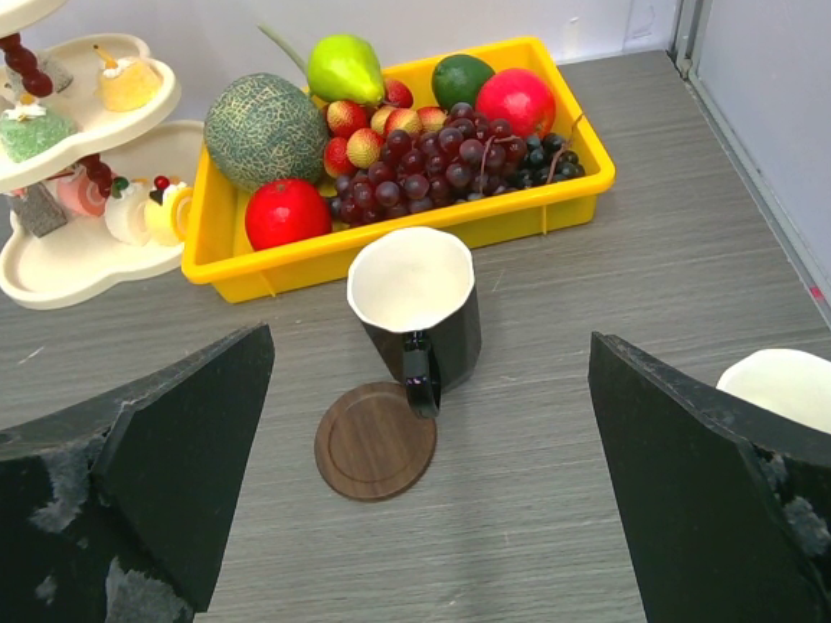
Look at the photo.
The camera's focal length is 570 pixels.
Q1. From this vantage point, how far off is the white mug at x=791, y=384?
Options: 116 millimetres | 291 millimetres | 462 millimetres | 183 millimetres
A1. 291 millimetres

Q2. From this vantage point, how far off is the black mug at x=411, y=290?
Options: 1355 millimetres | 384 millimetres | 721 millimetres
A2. 384 millimetres

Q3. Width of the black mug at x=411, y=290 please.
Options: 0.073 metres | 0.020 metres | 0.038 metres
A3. 0.073 metres

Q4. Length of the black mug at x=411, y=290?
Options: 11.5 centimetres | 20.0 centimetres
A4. 11.5 centimetres

